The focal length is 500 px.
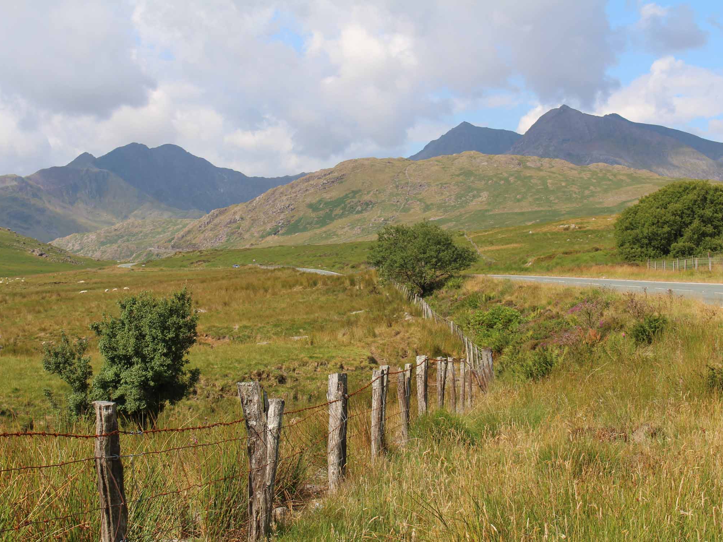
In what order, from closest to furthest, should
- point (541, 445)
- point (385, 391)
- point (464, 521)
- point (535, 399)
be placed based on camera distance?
point (464, 521)
point (541, 445)
point (385, 391)
point (535, 399)

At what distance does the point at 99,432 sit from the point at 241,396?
1.18 metres

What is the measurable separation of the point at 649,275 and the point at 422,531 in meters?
31.5

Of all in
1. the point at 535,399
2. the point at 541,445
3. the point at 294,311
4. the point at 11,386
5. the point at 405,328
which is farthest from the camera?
the point at 294,311

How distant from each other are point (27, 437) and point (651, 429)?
693cm

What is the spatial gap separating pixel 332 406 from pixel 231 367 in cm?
1156

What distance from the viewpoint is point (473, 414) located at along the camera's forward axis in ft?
24.4

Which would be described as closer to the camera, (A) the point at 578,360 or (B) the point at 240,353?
(A) the point at 578,360

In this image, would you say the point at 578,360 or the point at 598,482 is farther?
the point at 578,360

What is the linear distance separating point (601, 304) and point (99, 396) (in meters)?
14.9

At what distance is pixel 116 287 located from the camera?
159 ft

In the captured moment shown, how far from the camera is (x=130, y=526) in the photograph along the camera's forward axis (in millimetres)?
3694

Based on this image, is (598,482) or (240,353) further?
(240,353)

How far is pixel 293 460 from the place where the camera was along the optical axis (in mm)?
5361

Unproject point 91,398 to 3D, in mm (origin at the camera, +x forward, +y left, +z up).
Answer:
(10994, 5962, -2823)

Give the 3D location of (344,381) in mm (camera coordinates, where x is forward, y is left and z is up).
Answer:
(5133, 177, -1141)

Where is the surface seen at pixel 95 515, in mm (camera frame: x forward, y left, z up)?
(3693, 1968, -1817)

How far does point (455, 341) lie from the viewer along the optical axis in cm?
1810

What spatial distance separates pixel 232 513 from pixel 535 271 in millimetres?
47242

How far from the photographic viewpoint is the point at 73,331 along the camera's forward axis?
76.7 feet

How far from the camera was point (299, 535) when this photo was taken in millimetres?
3919

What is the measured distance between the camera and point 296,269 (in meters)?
73.9

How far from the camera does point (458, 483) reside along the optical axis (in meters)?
4.17
